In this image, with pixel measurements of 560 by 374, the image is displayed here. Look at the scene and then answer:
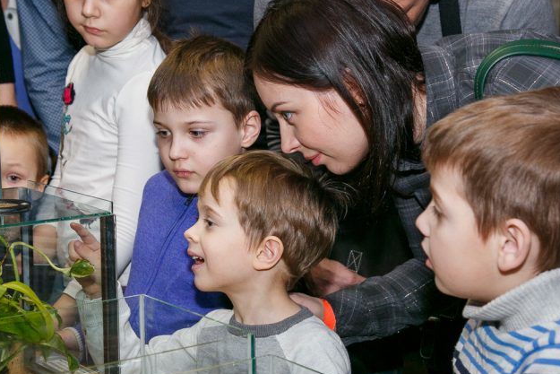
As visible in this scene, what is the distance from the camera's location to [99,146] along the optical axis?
2.42m

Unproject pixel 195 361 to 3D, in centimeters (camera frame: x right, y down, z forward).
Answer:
(-11, 24, 134)

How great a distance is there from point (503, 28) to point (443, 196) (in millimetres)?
905

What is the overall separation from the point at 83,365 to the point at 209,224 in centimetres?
42

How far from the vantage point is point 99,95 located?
8.07ft

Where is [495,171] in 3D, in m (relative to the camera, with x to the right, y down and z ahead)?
(0.27, -0.02, 1.26)

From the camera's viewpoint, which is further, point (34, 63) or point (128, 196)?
point (34, 63)

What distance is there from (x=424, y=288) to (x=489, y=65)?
0.56 m

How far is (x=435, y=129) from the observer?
4.42 ft

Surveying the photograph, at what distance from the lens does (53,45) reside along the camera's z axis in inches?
115

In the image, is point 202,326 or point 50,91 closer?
point 202,326

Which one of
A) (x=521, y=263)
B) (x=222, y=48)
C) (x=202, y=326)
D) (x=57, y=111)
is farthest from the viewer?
(x=57, y=111)

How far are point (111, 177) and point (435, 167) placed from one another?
48.5 inches

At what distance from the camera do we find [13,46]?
3183 millimetres

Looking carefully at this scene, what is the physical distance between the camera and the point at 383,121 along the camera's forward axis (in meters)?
1.69

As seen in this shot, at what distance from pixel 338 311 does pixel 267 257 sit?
0.28 meters

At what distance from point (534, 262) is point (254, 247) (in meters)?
0.57

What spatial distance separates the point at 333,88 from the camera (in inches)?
66.1

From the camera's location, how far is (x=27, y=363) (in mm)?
1368

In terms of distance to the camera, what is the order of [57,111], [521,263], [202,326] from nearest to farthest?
1. [521,263]
2. [202,326]
3. [57,111]

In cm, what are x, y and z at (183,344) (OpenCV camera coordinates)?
(-15, 25, 156)

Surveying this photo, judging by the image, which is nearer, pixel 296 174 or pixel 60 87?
pixel 296 174

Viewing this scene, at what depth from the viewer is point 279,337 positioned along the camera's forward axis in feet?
5.39
